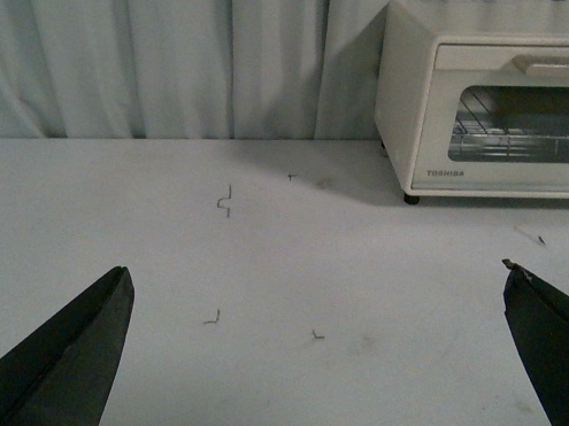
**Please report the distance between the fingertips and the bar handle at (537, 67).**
The bar handle at (537, 67) sits 41.5 cm from the gripper's fingertips.

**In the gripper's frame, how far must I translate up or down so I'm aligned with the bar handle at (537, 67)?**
The gripper's vertical error to the bar handle at (537, 67), expressed in its own frame, is 5.4 cm down.

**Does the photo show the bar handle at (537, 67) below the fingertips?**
No.

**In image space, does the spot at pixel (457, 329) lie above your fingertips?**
No.

